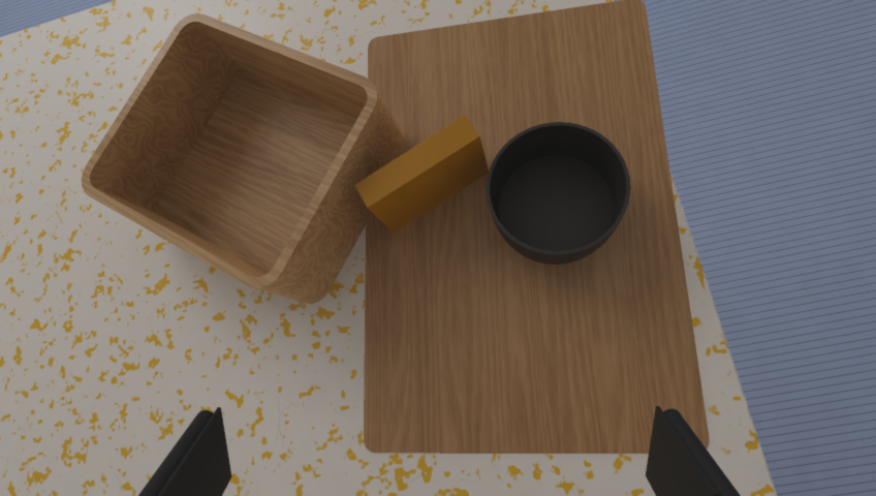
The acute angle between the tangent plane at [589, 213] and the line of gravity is 90 degrees.
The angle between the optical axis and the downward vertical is 18 degrees.
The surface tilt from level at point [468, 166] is 90 degrees.
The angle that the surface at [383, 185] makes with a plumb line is 90 degrees.
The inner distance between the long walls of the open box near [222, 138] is 16.8 cm.
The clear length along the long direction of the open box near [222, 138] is 19.5 cm.
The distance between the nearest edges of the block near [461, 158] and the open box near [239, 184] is 0.9 cm.
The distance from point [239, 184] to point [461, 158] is 22.9 cm.
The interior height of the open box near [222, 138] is 8.1 cm.
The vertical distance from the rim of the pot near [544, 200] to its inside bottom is 4.9 cm.
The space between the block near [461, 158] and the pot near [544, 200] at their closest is 1.4 cm.
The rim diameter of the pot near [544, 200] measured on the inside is 10.0 cm.
